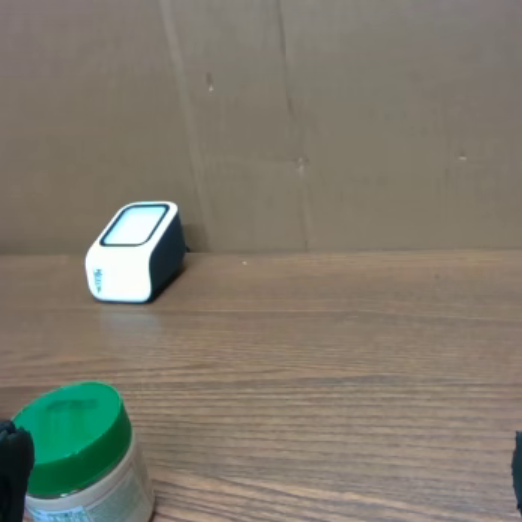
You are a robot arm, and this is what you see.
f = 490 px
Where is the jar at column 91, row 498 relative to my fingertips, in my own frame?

left by 10.3 cm / down by 14.9 cm / forward by 11.3 cm

